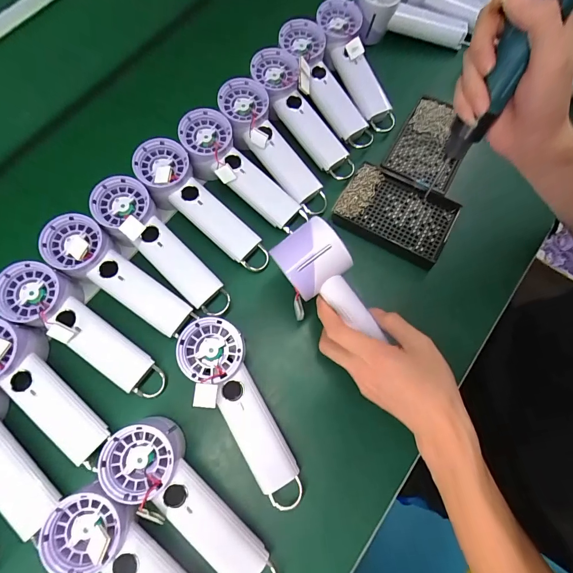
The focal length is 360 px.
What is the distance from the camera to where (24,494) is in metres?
0.340

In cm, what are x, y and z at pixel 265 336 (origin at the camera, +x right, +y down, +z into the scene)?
(-2.4, 5.8, 41.2)

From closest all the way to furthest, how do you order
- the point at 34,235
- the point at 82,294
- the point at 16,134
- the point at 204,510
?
the point at 204,510
the point at 82,294
the point at 16,134
the point at 34,235

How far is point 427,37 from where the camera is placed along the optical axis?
1.882 ft

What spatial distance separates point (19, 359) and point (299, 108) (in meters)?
0.441

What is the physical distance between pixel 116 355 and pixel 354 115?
16.92 inches

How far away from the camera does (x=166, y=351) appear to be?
39.6cm

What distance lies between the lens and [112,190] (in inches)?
16.27

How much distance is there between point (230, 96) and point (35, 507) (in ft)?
1.659

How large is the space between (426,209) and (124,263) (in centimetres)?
37.2

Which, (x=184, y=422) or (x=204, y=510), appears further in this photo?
(x=184, y=422)

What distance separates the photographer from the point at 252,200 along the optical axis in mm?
453

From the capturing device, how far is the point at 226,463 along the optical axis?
1.200 ft

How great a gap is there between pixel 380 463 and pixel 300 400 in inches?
4.02

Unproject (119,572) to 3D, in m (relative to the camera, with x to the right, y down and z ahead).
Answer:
(-0.142, 0.242, 0.302)

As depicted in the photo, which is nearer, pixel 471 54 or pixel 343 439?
pixel 471 54

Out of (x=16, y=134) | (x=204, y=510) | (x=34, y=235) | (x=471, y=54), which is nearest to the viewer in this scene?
(x=471, y=54)

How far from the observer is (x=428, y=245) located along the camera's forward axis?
17.26 inches

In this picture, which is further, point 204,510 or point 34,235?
point 34,235

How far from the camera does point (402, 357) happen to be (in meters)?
0.317

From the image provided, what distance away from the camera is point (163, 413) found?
1.251ft

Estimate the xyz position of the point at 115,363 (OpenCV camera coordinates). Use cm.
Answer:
(-18.2, 8.2, 37.8)

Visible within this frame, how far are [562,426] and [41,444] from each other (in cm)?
55.5
